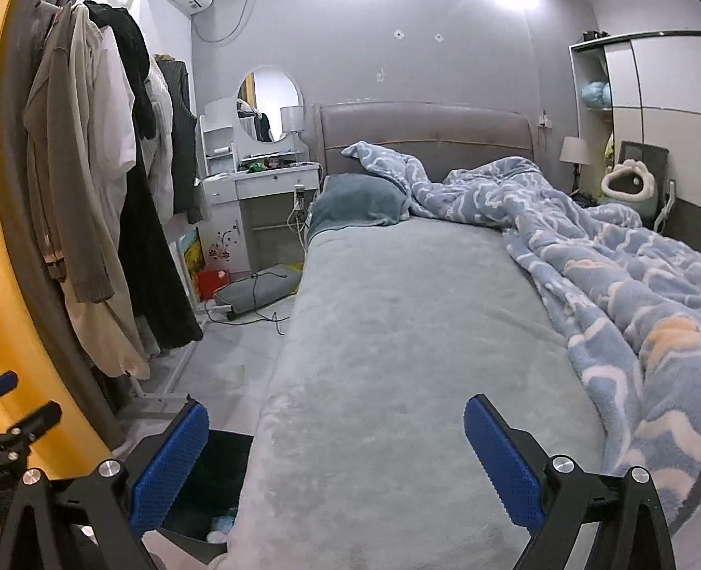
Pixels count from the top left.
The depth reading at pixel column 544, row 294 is 52.1 cm.
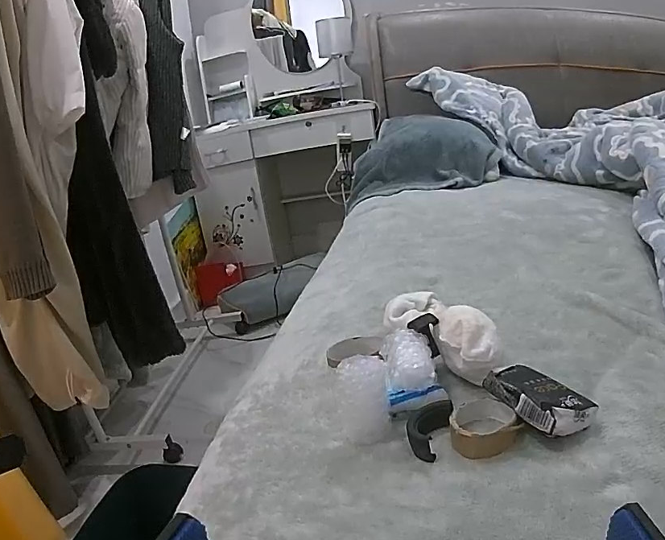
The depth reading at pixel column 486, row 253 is 68.6 cm.
